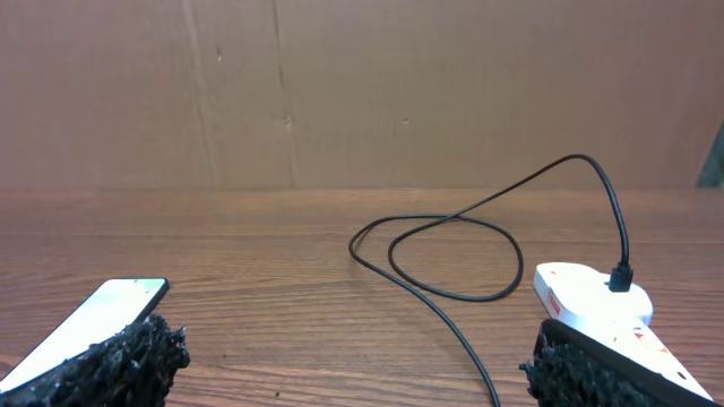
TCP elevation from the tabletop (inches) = 7.2
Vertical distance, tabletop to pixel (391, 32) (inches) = 9.6
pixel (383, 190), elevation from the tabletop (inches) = 0.0
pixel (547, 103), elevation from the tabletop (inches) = 5.4
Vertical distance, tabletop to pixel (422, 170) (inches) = 1.2
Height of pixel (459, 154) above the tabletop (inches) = 2.3
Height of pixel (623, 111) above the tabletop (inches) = 4.8
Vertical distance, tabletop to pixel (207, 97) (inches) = 6.3
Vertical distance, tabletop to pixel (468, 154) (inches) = 2.3
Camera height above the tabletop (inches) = 10.1
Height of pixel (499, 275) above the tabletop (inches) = 0.0
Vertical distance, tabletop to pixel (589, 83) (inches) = 6.5
